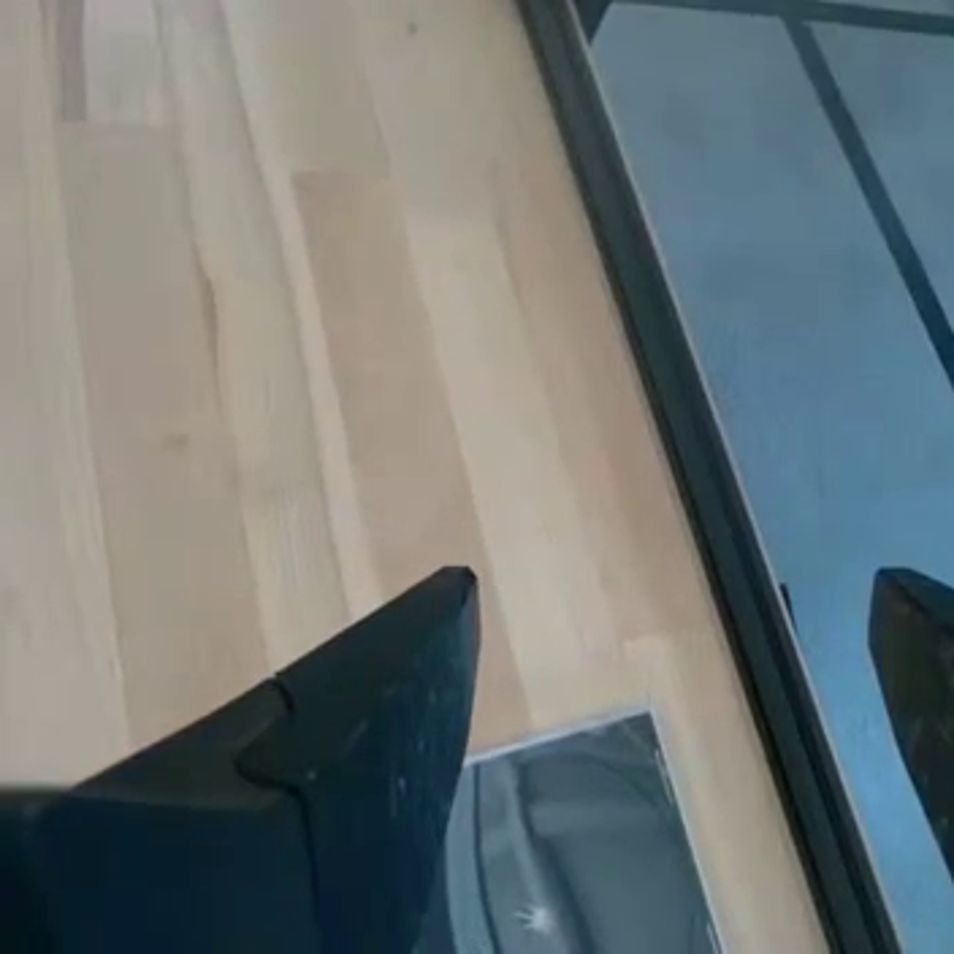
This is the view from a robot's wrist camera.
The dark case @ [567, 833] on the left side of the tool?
Yes.
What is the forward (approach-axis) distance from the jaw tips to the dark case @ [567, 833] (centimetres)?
17.3 centimetres.
